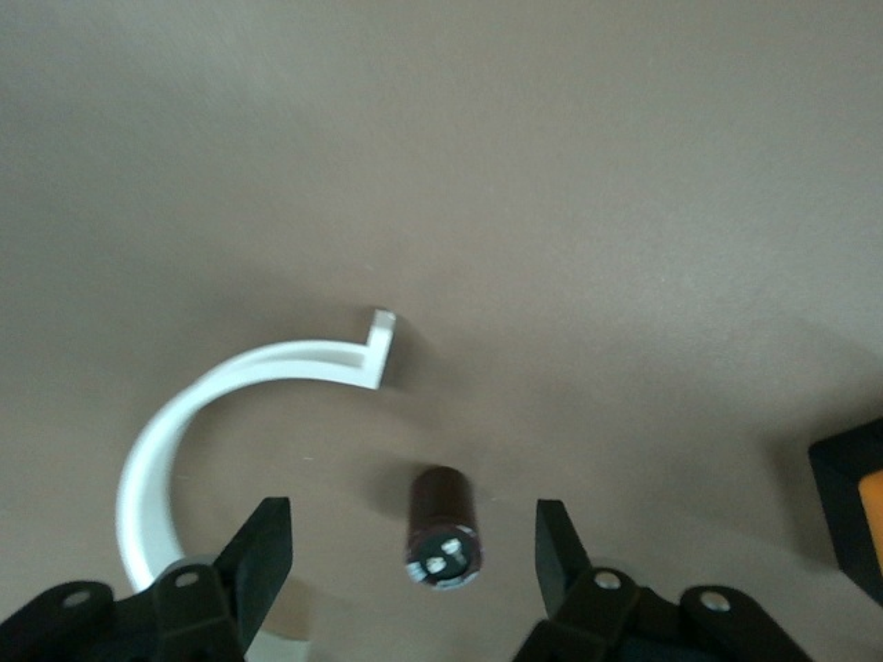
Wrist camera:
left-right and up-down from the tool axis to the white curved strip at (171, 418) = 9.8 cm left, 2.6 cm up
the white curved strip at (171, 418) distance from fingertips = 11.3 cm
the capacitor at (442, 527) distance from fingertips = 3.8 cm
